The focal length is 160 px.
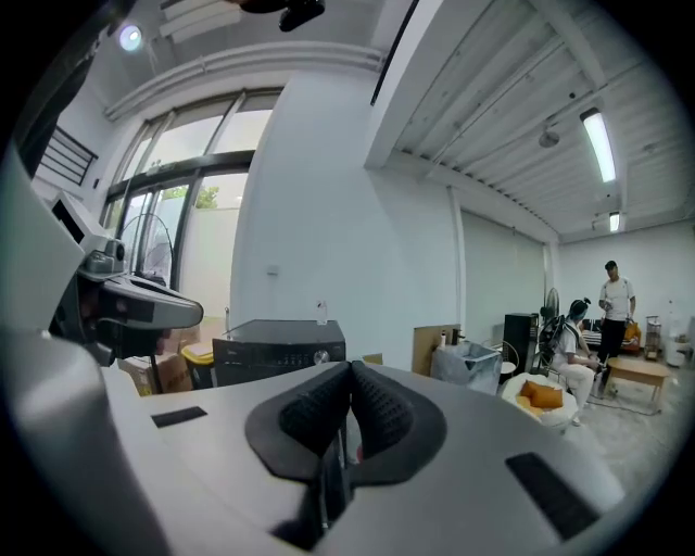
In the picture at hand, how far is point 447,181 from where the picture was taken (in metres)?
1.834

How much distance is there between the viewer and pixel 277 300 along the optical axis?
140.5 cm

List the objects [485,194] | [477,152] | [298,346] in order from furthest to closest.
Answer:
[485,194], [477,152], [298,346]

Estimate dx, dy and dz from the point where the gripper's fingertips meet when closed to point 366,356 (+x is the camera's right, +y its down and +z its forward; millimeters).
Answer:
(156, 709, 1405)

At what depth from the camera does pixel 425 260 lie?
1.751m

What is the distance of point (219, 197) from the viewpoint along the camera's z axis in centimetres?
165.4

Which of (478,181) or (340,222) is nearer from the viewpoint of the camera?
(340,222)

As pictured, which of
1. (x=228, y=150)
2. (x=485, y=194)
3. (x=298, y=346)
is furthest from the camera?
(x=485, y=194)

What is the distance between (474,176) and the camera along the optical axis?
1.892 m

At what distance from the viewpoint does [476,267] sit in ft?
6.829

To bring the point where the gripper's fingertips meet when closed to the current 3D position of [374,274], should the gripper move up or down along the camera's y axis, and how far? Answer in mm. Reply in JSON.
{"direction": "up", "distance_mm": 97}

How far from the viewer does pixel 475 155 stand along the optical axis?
4.928 ft

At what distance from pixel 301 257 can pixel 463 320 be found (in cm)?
198.3

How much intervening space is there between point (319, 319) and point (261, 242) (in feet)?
3.145

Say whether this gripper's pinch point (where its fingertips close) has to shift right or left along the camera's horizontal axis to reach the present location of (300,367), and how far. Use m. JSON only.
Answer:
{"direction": "left", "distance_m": 0.211}

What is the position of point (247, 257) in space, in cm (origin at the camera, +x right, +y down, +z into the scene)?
(-97.2, -19.4, 138.1)

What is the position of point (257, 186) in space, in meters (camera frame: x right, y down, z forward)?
(-0.976, -0.968, 1.454)

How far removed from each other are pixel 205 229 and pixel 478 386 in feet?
11.008

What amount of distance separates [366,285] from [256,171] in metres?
1.708

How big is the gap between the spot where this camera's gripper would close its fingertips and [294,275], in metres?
1.443

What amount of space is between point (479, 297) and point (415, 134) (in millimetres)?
2306

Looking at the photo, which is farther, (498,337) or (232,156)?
(498,337)

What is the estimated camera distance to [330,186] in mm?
1595

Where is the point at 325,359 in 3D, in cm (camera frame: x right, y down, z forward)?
(-11.1, 34.9, 65.9)

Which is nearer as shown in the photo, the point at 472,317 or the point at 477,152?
the point at 477,152

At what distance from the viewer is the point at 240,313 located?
1.317m

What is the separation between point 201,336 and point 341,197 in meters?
2.104
